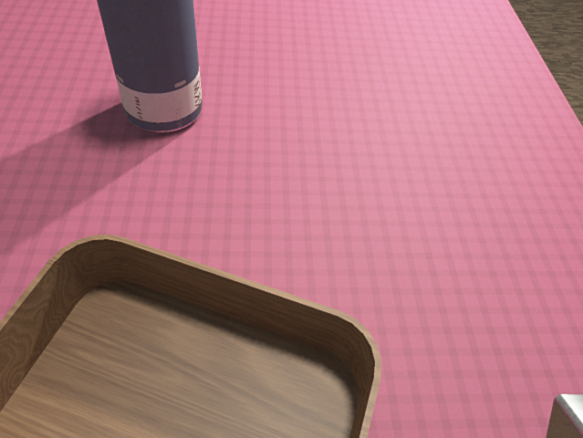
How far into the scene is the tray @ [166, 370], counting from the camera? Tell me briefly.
Roughly 0.231 m.
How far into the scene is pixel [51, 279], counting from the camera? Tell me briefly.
Roughly 0.221 m.
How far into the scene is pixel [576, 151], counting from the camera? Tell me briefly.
Roughly 0.353 m.
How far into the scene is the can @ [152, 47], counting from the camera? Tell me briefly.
Roughly 0.279 m.
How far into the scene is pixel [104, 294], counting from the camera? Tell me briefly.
Roughly 0.253 m.
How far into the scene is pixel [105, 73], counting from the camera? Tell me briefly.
Roughly 0.368 m.
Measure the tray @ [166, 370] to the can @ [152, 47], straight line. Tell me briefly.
About 0.175 m.
